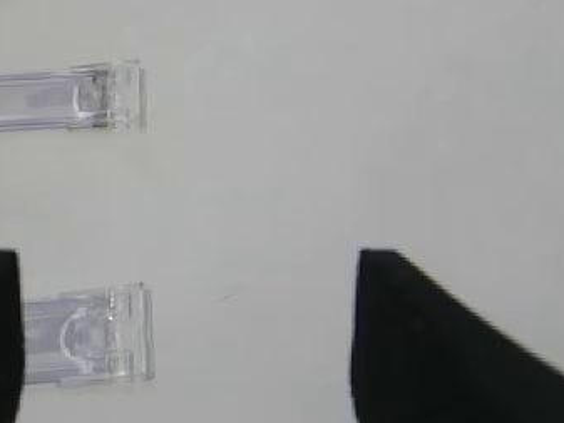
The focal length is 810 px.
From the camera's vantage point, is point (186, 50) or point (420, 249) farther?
point (186, 50)

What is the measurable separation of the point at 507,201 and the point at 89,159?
0.192 m

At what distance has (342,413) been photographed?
327 millimetres

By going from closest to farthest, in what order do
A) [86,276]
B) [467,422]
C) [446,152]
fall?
[467,422], [86,276], [446,152]

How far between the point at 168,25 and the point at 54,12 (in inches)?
2.49

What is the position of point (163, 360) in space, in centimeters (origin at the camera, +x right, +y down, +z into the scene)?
(-4.8, 5.9, 33.0)

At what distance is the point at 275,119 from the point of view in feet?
1.308

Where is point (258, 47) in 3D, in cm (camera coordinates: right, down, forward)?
(-1.2, -8.5, 42.2)

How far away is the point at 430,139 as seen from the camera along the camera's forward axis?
1.309 ft

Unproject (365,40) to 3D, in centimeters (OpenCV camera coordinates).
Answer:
(4.4, -9.0, 43.0)

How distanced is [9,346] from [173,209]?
10.09 inches

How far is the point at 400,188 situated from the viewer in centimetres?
38.3

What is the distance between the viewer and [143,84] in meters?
0.404

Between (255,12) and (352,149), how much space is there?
0.331ft

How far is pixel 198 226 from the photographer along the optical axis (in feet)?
1.192

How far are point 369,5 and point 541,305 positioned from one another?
7.13 inches

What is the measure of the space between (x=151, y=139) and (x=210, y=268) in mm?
74

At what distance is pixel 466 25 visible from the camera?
0.439 metres

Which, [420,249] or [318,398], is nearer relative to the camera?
[318,398]

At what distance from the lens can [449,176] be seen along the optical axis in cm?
38.9

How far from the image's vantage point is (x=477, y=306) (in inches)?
14.00

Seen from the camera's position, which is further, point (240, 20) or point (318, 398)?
point (240, 20)

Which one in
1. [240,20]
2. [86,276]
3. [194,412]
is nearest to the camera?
[194,412]
